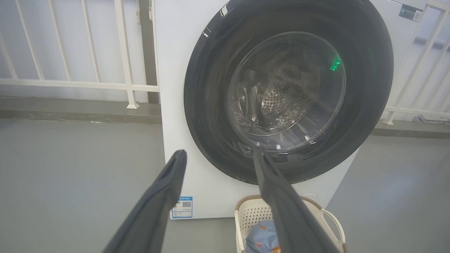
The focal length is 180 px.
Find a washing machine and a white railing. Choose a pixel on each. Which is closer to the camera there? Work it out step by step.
Washing machine: pixel (278, 67), depth ~ 40.4 cm
White railing: pixel (128, 86), depth ~ 100.9 cm
Compare the depths: 40.4 < 100.9
Answer: washing machine
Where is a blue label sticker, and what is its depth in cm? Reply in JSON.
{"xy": [181, 210], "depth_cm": 54.0}
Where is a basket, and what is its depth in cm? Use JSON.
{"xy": [254, 212], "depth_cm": 55.3}
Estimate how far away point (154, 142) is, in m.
0.936
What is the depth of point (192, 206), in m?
0.536
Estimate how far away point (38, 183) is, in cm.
63.4
